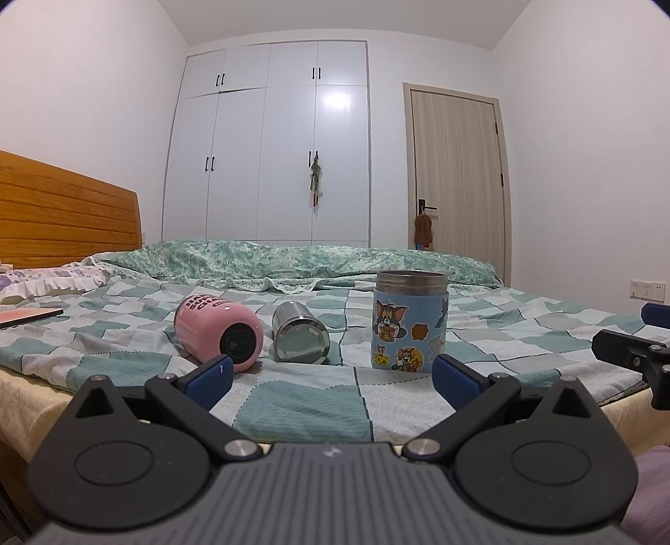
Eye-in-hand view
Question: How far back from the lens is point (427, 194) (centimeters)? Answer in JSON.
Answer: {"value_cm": 229.1}

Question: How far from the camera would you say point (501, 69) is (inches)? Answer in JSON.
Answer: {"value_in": 82.9}

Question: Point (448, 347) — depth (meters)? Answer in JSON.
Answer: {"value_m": 0.414}

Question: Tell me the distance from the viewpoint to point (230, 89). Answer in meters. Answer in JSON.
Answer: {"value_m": 2.239}

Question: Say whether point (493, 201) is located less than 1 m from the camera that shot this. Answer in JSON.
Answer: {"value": false}

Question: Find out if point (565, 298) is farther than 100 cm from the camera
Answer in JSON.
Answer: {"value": true}

